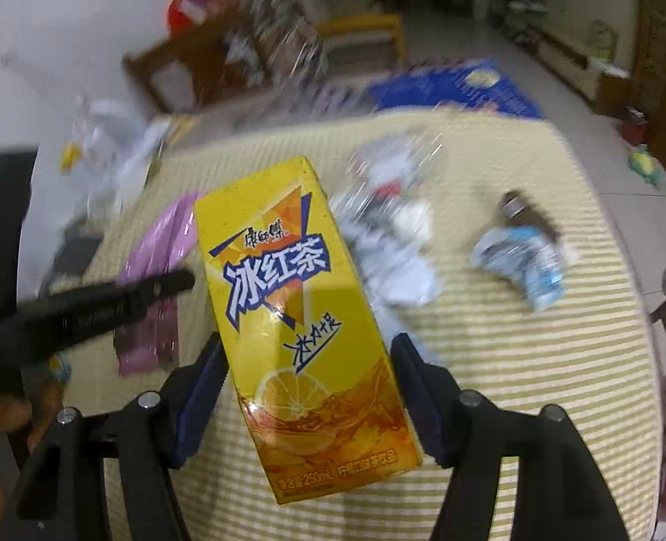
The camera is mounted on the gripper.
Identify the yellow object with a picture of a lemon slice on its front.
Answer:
A drink carton of iced tea
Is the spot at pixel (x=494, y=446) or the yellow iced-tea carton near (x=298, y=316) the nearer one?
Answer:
Looks like the spot at pixel (x=494, y=446).
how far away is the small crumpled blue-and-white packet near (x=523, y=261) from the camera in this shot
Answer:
I'd estimate 0.212 m.
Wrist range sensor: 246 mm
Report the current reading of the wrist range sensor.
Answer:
The wrist range sensor reads 246 mm.
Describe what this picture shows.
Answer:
A black gripper holds a yellow drink carton over a cluttered table with crumpled wrappers and plastic bags in a tiled room.
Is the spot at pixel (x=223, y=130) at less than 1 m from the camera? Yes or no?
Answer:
yes
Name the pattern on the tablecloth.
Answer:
Stripes
